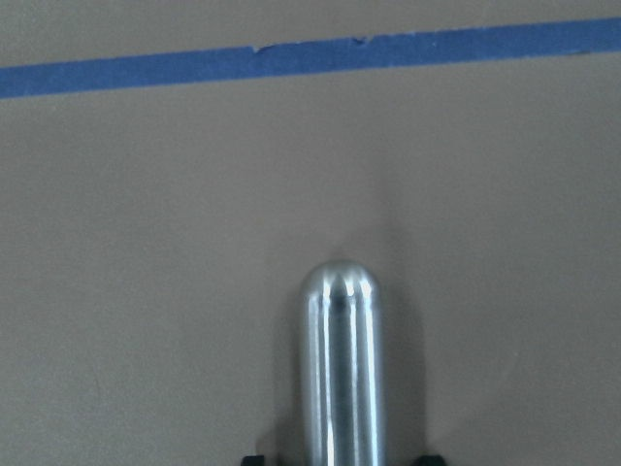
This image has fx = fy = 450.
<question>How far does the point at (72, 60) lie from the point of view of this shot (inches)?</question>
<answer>6 in.</answer>
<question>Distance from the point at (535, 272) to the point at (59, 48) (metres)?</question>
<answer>0.17 m.</answer>
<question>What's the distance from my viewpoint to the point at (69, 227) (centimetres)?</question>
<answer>15 cm.</answer>
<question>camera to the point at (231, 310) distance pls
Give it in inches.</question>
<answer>6 in.</answer>
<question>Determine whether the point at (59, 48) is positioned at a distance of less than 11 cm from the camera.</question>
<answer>No.</answer>
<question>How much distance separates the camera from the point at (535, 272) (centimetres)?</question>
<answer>14 cm.</answer>
